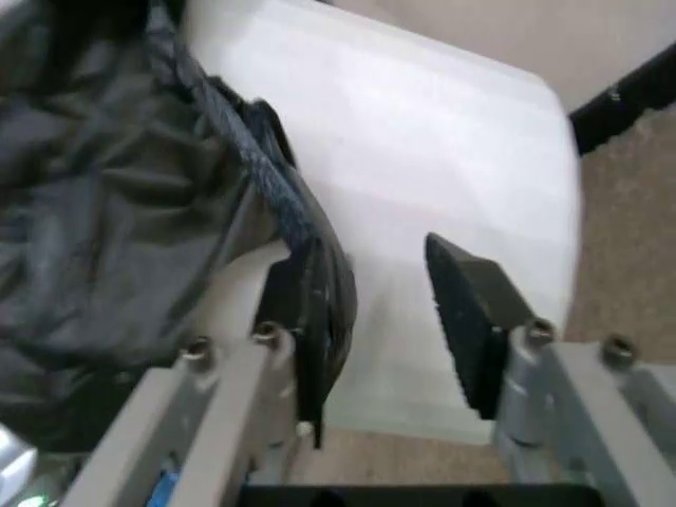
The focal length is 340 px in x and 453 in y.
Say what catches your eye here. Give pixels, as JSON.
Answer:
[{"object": "off-white trash bin", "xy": [444, 137]}]

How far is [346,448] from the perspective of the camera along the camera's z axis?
0.605m

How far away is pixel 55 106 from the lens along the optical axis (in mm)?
160
